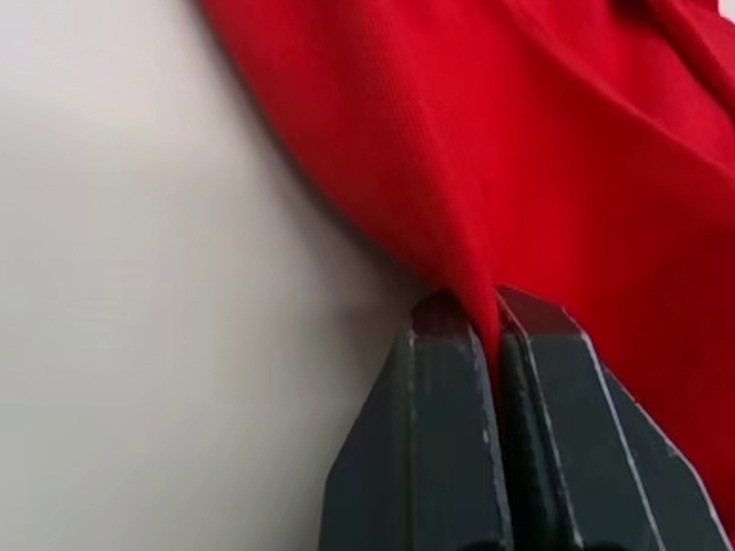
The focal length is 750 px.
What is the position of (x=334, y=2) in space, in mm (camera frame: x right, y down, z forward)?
(-5, -42, 114)

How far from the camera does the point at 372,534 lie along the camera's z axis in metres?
0.059

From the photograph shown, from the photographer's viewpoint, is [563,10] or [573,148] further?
[563,10]

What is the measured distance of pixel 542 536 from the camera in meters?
0.060

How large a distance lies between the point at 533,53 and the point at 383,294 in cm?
6.2

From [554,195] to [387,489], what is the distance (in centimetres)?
6.8

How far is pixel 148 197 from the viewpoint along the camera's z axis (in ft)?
0.342

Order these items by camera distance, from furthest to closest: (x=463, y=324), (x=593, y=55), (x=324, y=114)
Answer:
(x=593, y=55), (x=324, y=114), (x=463, y=324)

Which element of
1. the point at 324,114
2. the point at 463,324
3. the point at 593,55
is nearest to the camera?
the point at 463,324

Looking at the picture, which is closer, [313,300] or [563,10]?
[313,300]

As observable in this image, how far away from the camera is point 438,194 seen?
8.6cm

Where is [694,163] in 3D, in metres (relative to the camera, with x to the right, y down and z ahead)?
(0.051, -0.017, 0.113)

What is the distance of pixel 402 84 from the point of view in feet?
0.324

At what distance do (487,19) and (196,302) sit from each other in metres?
0.087

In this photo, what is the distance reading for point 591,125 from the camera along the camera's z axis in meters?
0.125

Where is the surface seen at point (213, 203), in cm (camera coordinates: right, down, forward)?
(-2.2, -1.0, 10.8)

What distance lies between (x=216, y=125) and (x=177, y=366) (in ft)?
0.145

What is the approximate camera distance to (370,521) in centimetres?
5.9

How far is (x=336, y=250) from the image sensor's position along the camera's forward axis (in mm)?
110

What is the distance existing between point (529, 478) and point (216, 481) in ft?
0.124

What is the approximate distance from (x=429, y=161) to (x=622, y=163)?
1.74 inches

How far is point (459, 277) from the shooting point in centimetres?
8.1

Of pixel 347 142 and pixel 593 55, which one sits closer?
pixel 347 142
